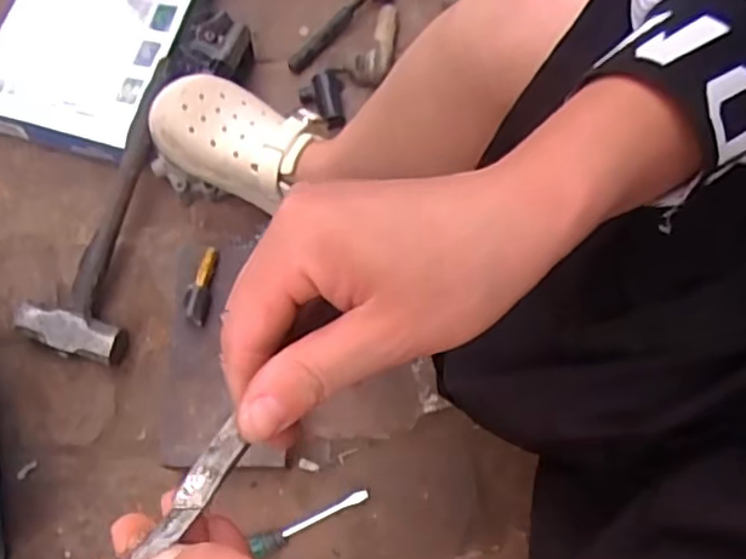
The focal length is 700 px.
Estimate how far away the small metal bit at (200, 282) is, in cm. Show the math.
Opposite edges: (209, 247), (195, 326)
Physical span ≈ 8.0 cm
Apparent span = √((209 - 195)² + (326 - 247)²) = 80 px
Depth = focal length · physical span / apparent span = 700 · 8.0 / 80 = 70.0 cm
